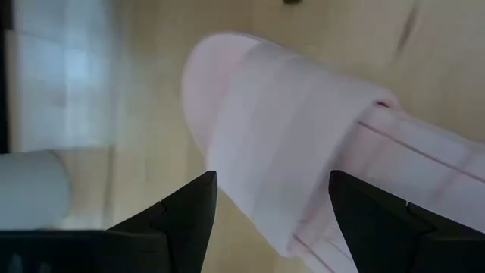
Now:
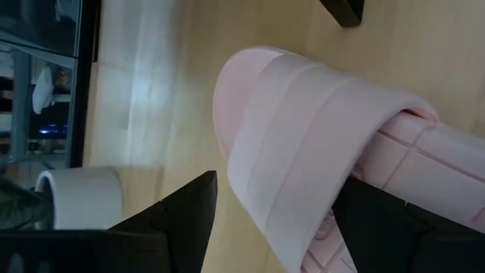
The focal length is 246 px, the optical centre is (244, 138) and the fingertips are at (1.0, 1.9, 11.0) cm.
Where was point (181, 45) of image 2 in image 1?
[119, 13]
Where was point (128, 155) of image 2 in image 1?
[70, 136]
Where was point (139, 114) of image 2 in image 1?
[78, 90]
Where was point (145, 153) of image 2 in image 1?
[90, 133]
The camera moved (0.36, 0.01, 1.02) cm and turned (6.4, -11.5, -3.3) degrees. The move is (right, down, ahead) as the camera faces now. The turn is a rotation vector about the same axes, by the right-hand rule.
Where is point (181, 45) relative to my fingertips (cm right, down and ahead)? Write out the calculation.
Same point in image 1: (119, 13)
Lens distortion: small
With the camera's turn undone = (119, 13) rotated by (-6.4, 11.5, 3.3) degrees = (186, 48)
Parallax in x = 186 − 181 = 5 px, too small to triangulate
Estimated depth ≈ 26.2 cm
Right of the camera = (x − centre x) × depth / focal length = (181 − 244) × 26.2 / 246 = -6.7 cm
Down from the camera = (y − centre y) × depth / focal length = (45 − 138) × 26.2 / 246 = -9.9 cm
Offset = (right, down, depth) − fingertips = (-6.7, -9.9, 26.2) − (1.0, 1.9, 11.0) = (-7.7, -11.8, 15.2) cm
If I closed now, would that point be between the fingertips? no
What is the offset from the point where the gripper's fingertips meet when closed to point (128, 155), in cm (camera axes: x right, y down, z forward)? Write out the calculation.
Same point in image 1: (70, 136)
Lens distortion: small
With the camera's turn undone = (70, 136) rotated by (-6.4, 11.5, 3.3) degrees = (135, 155)
Parallax in x = 135 − 128 = 7 px, too small to triangulate
Estimated depth ≈ 31.2 cm
Right of the camera = (x − centre x) × depth / focal length = (128 − 244) × 31.2 / 246 = -14.7 cm
Down from the camera = (y − centre y) × depth / focal length = (155 − 138) × 31.2 / 246 = 2.2 cm
Offset = (right, down, depth) − fingertips = (-14.7, 2.2, 31.2) − (1.0, 1.9, 11.0) = (-15.7, 0.3, 20.2) cm
If I closed now, would that point be between the fingertips? no
